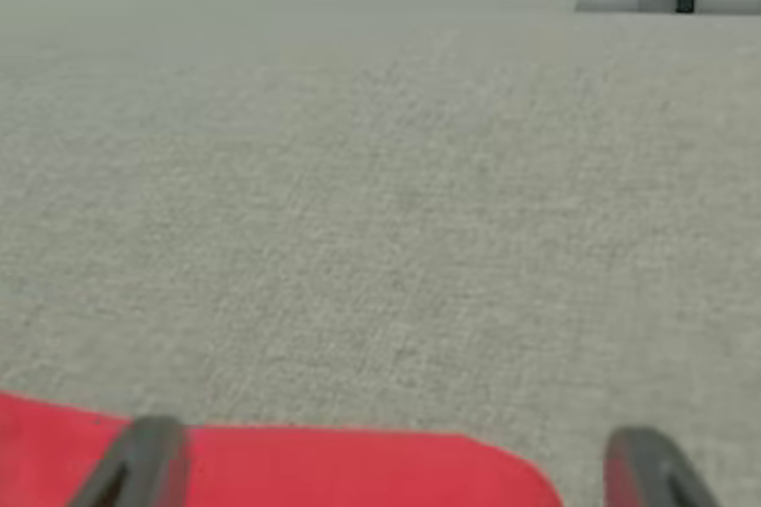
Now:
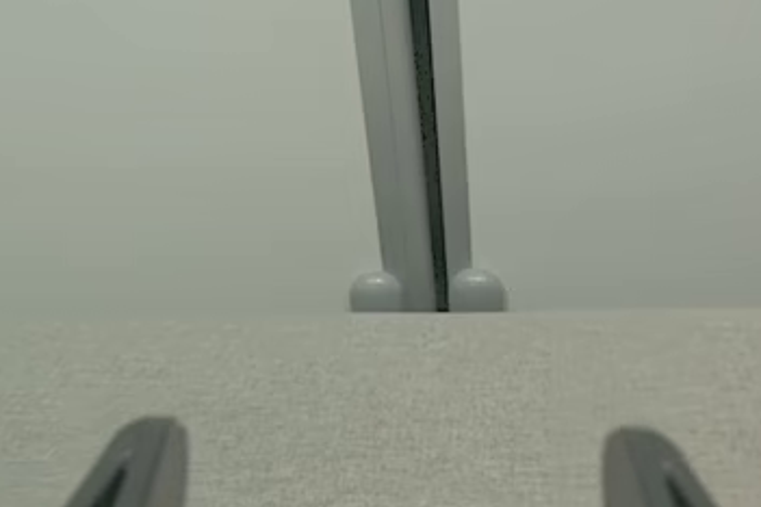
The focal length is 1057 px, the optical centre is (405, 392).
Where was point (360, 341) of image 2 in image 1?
[643, 44]
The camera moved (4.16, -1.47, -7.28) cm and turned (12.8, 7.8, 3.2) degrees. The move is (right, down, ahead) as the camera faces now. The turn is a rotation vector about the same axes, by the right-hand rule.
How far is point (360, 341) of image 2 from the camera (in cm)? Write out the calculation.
In image 1: (643, 44)
Lens distortion: small
With the camera's turn undone = (643, 44) rotated by (-12.8, -7.8, -3.2) degrees = (475, 288)
Disparity in x = 475 - 360 = 115 px
Pixels from centre = 475 - 405 = 70 px
Depth = (focal length × move right - pixels from centre × move ahead) / disparity = (1057 × 4.16 - 70 × (-7.28)) / 115 = (4397.12 - (-509.6)) / 115 = 4906.72 / 115 = 42.7 cm
